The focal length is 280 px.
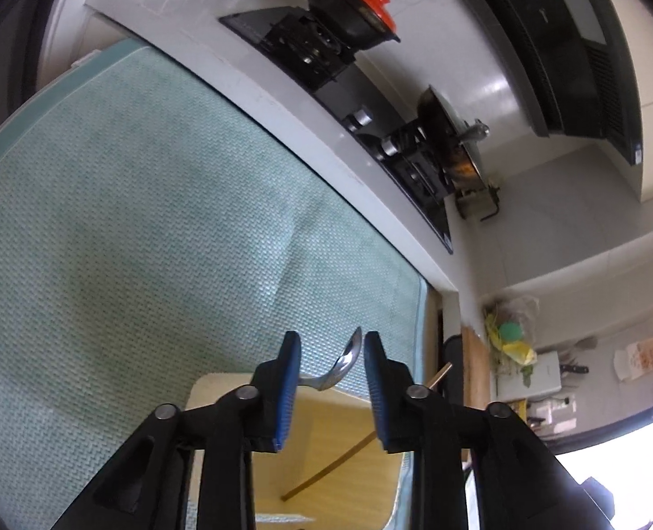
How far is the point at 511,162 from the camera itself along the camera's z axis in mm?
887

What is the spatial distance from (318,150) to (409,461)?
55.9 cm

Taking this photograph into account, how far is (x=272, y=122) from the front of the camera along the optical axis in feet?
1.193

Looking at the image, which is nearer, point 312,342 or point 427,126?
point 312,342

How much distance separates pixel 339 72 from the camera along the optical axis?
500 millimetres

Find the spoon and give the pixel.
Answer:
(343,367)

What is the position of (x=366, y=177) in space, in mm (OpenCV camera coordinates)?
(68, -149, 452)

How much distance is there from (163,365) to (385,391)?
0.681ft

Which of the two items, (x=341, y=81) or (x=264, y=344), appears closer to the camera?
(x=264, y=344)

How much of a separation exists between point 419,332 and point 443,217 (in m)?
0.362

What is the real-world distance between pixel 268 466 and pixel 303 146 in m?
0.428

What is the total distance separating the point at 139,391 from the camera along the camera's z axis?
17.6cm

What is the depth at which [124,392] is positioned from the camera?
6.53 inches

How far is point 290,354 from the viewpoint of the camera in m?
0.103

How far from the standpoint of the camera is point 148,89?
247 millimetres

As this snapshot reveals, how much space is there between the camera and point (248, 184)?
334 millimetres

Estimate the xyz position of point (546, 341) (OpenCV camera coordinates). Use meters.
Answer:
(0.762, 0.264, 0.704)

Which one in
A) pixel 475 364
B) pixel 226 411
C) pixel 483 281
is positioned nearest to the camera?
pixel 226 411
